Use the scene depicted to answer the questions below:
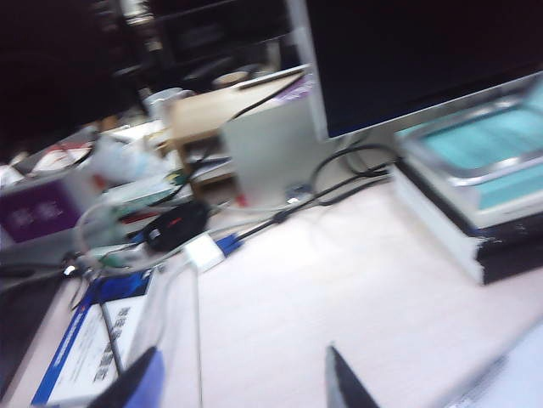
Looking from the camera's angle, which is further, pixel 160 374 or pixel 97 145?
pixel 97 145

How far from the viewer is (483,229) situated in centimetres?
42.2

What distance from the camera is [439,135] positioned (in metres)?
0.507

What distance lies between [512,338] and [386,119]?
0.800 ft

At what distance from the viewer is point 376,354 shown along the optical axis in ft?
1.256

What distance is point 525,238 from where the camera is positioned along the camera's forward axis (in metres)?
0.412

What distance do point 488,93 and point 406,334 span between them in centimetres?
36.4

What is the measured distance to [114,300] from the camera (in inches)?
19.57

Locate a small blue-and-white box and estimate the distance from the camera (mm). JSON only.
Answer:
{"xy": [86, 357], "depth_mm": 429}

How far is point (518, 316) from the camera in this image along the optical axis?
38.2 cm

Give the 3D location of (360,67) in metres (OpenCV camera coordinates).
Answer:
(0.077, -0.130, 0.364)

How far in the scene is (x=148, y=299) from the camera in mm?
493

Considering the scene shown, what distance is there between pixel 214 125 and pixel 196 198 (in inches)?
4.81

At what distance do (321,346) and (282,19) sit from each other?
0.528 meters

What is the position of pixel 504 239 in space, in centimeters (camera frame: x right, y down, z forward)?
(23.9, 3.6, 41.0)

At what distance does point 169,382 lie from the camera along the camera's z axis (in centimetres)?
40.7

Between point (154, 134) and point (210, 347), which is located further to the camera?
point (154, 134)
